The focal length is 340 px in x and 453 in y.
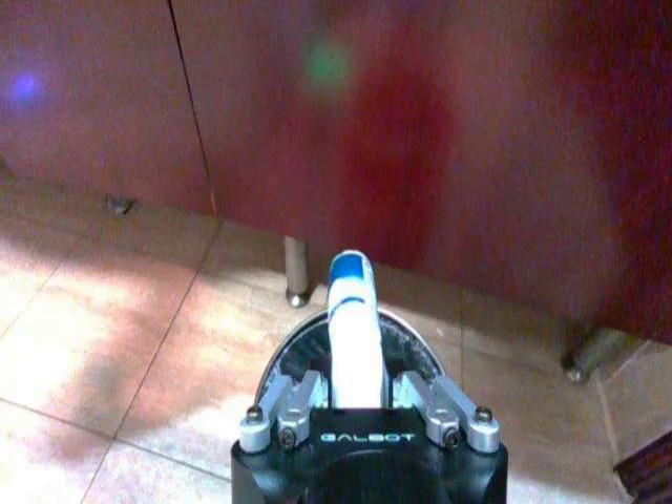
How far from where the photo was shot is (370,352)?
0.631 ft

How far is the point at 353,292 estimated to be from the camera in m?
0.229
